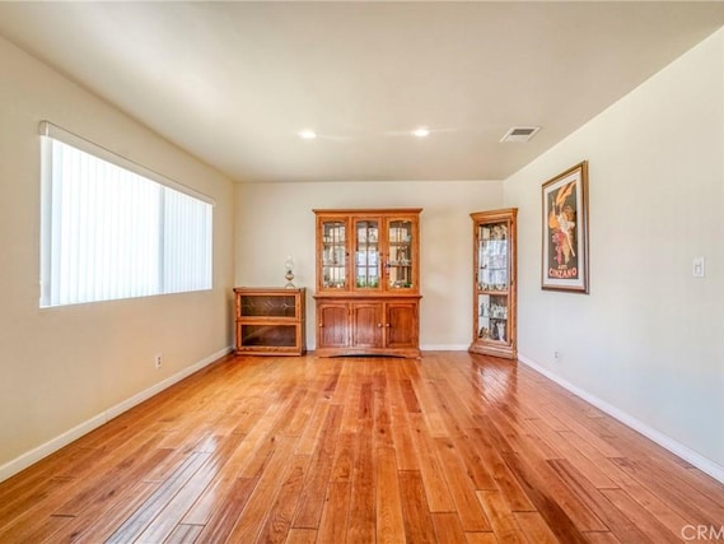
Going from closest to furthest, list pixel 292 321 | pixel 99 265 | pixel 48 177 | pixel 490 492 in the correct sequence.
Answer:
pixel 490 492 < pixel 48 177 < pixel 99 265 < pixel 292 321

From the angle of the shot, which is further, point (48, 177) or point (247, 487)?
point (48, 177)

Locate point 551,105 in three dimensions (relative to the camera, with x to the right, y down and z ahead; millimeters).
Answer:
(1459, -1282, 2677)

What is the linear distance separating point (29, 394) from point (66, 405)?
292 mm

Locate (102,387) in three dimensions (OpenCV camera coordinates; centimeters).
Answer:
(-193, 86, 262)

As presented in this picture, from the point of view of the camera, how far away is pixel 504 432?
247cm

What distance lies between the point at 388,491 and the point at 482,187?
4.26m

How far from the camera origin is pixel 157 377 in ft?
10.8

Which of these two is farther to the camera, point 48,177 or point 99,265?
point 99,265

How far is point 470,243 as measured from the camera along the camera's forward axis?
4969mm

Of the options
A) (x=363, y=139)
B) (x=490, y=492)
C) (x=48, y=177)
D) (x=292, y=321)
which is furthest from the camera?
(x=292, y=321)

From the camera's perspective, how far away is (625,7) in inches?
66.7

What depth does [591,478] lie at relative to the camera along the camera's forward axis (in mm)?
1919

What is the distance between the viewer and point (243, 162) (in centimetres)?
413

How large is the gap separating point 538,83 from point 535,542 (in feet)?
8.58

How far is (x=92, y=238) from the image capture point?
2560 mm

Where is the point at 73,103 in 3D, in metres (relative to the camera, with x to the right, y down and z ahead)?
(-1.95, -1.14, 2.39)

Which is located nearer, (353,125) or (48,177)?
(48,177)

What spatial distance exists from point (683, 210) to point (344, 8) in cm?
228

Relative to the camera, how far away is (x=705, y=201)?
198 centimetres

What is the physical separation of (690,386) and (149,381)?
403cm

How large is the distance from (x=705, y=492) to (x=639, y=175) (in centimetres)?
195

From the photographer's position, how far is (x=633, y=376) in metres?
2.52
